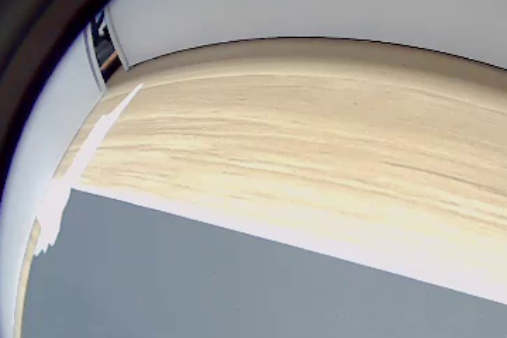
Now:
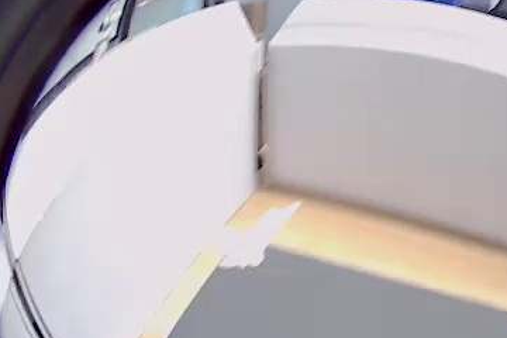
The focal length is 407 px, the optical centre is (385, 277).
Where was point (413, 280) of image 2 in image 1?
[319, 239]
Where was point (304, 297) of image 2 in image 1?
[81, 322]
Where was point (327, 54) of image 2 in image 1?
out of view
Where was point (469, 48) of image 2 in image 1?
out of view
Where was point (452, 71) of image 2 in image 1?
out of view
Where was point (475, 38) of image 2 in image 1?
out of view
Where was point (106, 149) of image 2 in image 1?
out of view
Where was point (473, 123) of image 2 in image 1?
out of view
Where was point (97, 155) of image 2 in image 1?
out of view
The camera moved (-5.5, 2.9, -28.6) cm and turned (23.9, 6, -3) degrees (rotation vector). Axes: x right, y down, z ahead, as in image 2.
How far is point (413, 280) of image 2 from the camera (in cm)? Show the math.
Match in image 1: (319, 239)
Lens distortion: small
Corrected for the turn = (319, 239) rotated by (-23.9, -6, 3) degrees = (267, 410)
Shift in x = 267 - 413 = -146 px
Pixels from centre = 267 - 385 = -118 px
Depth = (focal length · move right - pixels from centre · move ahead) / shift = (407 · (-5.5) - (-118) · (-28.6)) / (-146) = (-2238.5 - 3374.8) / (-146) = -5613.3 / (-146) = 38.4 cm
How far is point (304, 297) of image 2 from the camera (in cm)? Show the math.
Match in image 1: (81, 322)
Lens distortion: too large to triangulate
Depth by eye ≈ 35.9 cm
